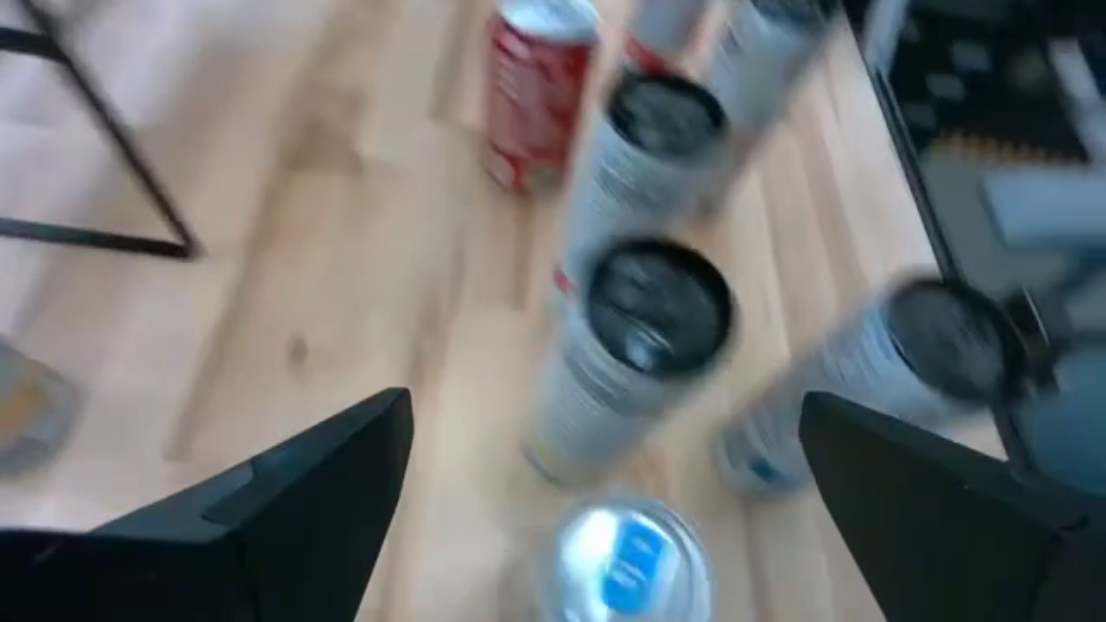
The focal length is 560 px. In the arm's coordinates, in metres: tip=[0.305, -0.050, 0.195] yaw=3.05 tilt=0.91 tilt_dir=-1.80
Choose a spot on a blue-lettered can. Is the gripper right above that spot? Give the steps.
Blue-lettered can: pixel (624, 567)
Going straight down, the gripper lands at: (513, 563)
Offset right in the picture ≈ 0.021 m
Offset up in the picture ≈ -0.018 m
Picture right, in the arm's axes = (cos(yaw), sin(yaw)) = (cos(3.05), sin(3.05)) = (-0.996, 0.091)
Picture up, in the arm's axes = (-sin(yaw), cos(yaw)) = (-0.091, -0.996)
Move = offset right × picture right + offset up × picture up = 0.021 × (-0.996, 0.091) + (-0.018) × (-0.091, -0.996) = (-0.019, 0.020) m
Goal = tip + move = (0.305, -0.050) + (-0.019, 0.020) = (0.286, -0.030) m
Distance to move = √((-0.019)² + 0.020²) = 0.028 m
Lined up (within 0.02 m)? 0.028 ≥ 0.02, so no
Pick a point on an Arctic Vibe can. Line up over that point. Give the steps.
Arctic Vibe can: pixel (650, 322)
Going straight down, the gripper lands at: (513, 563)
Offset right in the picture ≈ 0.028 m
Offset up in the picture ≈ 0.052 m
Picture right, in the arm's axes = (cos(yaw), sin(yaw)) = (cos(3.05), sin(3.05)) = (-0.996, 0.091)
Picture up, in the arm's axes = (-sin(yaw), cos(yaw)) = (-0.091, -0.996)
Move = offset right × picture right + offset up × picture up = 0.028 × (-0.996, 0.091) + 0.052 × (-0.091, -0.996) = (-0.033, -0.049) m
Goal = tip + move = (0.305, -0.050) + (-0.033, -0.049) = (0.272, -0.099) m
Distance to move = √((-0.033)² + (-0.049)²) = 0.059 m
Lined up before the move (within 0.02 m)? 0.059 ≥ 0.02, so no
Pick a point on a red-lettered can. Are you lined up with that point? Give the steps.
Red-lettered can: pixel (543, 31)
Going straight down, the gripper lands at: (513, 563)
Offset right in the picture ≈ -0.005 m (as if seen from straight overhead; perspective puts the point's pixel right of the landing spot)
Offset up in the picture ≈ 0.246 m
Picture right, in the arm's axes = (cos(yaw), sin(yaw)) = (cos(3.05), sin(3.05)) = (-0.996, 0.091)
Picture up, in the arm's axes = (-sin(yaw), cos(yaw)) = (-0.091, -0.996)
Move = offset right × picture right + offset up × picture up = -0.005 × (-0.996, 0.091) + 0.246 × (-0.091, -0.996) = (-0.017, -0.245) m
Goal = tip + move = (0.305, -0.050) + (-0.017, -0.245) = (0.288, -0.295) m
Distance to move = √((-0.017)² + (-0.245)²) = 0.246 m
Lined up (within 0.02 m)? 0.246 ≥ 0.02, so no
